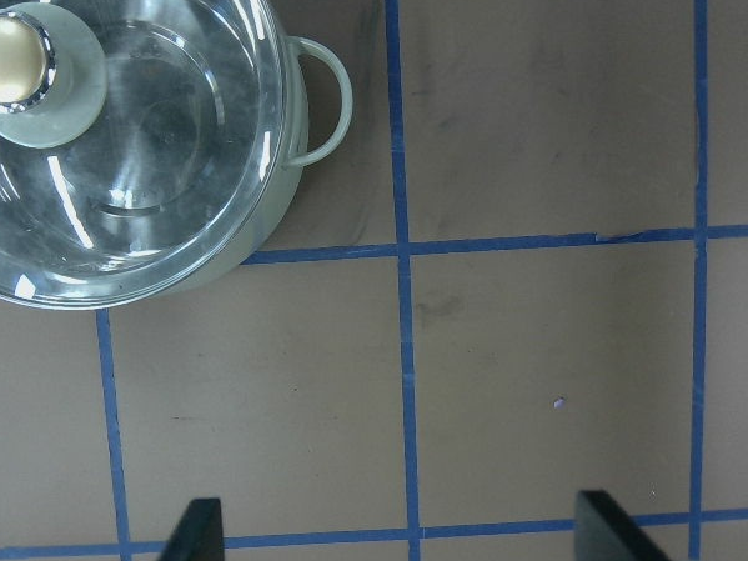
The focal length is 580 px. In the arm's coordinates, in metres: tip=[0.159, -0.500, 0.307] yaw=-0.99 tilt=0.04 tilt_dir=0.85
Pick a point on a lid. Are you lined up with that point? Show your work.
Lid: pixel (160, 154)
Where the gripper would land: (371, 342)
Gap right in the picture ≈ -0.138 m
Gap up in the picture ≈ 0.138 m
Picture right, in the arm's axes = (cos(yaw), sin(yaw)) = (cos(-0.99), sin(-0.99)) = (0.549, -0.836)
Picture up, in the arm's axes = (-sin(yaw), cos(yaw)) = (0.836, 0.549)
Move = gap right × picture right + gap up × picture up = -0.138 × (0.549, -0.836) + 0.138 × (0.836, 0.549) = (0.040, 0.191) m
Goal = tip + move = (0.159, -0.500) + (0.040, 0.191) = (0.199, -0.309) m
Distance to move = √(0.040² + 0.191²) = 0.195 m
Lined up (within 0.02 m)? 0.195 ≥ 0.02, so no
